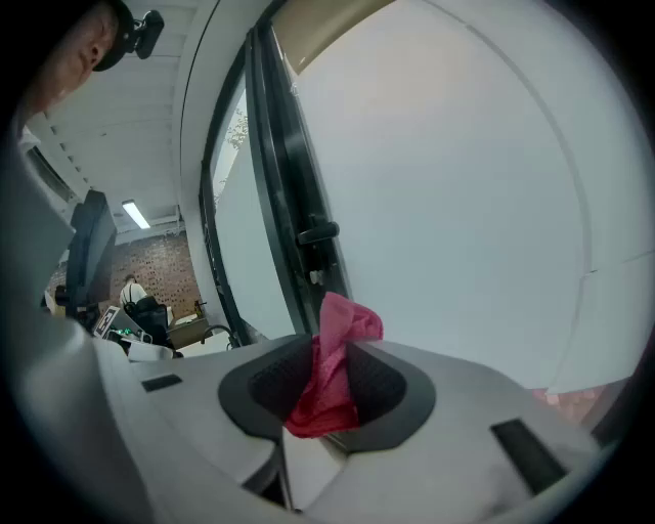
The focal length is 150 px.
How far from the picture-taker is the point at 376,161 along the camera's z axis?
9.63 inches

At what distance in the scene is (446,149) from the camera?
0.169 meters

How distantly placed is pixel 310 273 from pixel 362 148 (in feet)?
0.938

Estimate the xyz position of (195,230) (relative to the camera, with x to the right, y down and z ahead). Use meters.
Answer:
(-2.122, -0.445, 1.973)

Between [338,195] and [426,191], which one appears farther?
[338,195]

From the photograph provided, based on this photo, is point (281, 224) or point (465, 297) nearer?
point (465, 297)

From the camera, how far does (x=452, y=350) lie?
219mm

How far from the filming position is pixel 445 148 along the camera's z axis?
0.169 metres

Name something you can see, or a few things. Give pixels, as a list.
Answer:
- ceiling strip light (135, 214)
- person (130, 295)
- brick wall (163, 267)

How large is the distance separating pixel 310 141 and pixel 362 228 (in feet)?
0.812

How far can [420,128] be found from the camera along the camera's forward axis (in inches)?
7.16

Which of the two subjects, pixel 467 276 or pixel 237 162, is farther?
pixel 237 162

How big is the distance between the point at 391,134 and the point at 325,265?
11.43 inches

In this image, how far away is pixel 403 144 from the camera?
0.681 ft

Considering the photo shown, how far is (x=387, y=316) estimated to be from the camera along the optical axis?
30.0 centimetres

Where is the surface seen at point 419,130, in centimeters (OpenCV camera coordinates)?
(14.2, -20.6, 18.4)

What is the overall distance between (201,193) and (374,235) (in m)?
2.655

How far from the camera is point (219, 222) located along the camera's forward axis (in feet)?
4.215
